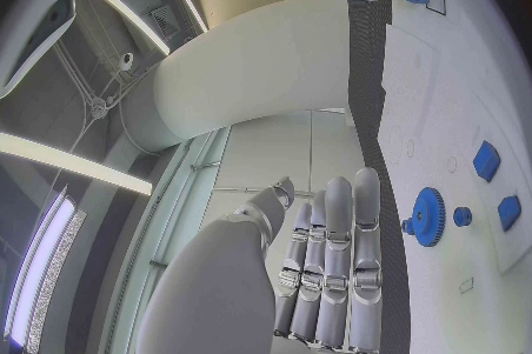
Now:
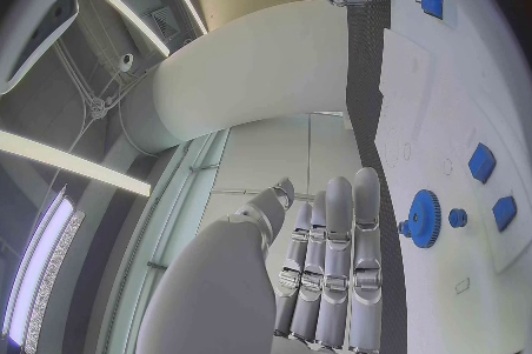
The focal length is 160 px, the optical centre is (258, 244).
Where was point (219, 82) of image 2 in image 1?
[220, 80]
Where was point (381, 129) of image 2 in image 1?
[384, 127]
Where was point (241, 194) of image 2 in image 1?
[242, 192]
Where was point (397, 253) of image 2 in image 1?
[400, 251]
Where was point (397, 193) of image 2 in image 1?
[400, 191]
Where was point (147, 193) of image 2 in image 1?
[149, 192]
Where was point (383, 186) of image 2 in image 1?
[385, 184]
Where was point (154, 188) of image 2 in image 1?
[156, 187]
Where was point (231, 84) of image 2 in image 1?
[232, 81]
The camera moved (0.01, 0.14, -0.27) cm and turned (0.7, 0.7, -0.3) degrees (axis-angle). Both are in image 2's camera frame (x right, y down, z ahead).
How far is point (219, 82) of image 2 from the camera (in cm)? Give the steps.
In image 1: (220, 80)
Lens distortion: too large to triangulate
Estimated depth ≈ 102.0 cm
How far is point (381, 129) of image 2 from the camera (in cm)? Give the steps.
In image 1: (384, 127)
Lens distortion: too large to triangulate
Estimated depth ≈ 26.3 cm
